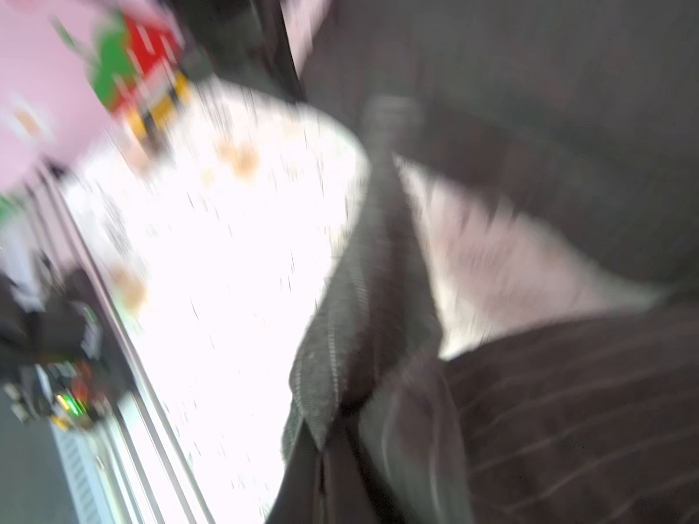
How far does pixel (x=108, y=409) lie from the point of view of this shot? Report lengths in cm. 28.5 cm, roughly.
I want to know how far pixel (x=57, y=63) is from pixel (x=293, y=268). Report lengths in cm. ~46.9 cm
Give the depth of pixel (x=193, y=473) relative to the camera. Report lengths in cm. Its depth is about 26.8 cm.
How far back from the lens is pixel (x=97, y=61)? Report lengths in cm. About 40.9 cm.
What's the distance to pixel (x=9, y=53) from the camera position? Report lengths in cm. Looks like 34.3 cm.
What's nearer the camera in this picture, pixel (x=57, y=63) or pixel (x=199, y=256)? Closer: pixel (x=199, y=256)
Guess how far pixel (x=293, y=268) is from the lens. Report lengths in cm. Roughly 28.9 cm.
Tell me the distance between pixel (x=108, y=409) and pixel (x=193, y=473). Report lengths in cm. Approximately 11.2 cm.
